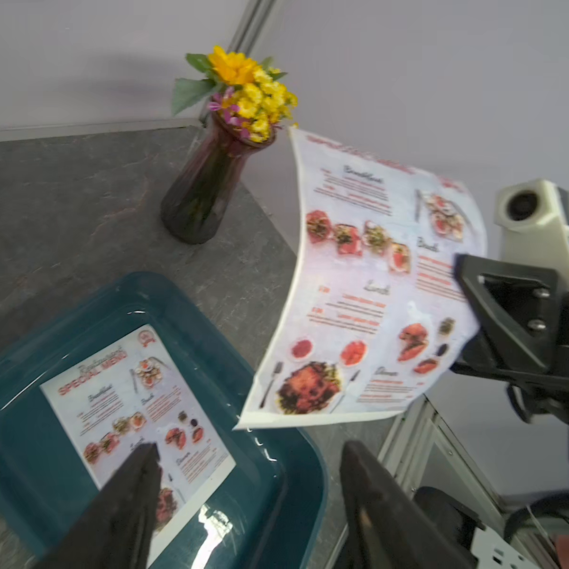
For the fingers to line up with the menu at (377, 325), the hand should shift 7.3 cm right.
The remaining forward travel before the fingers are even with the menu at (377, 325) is 8.4 cm.
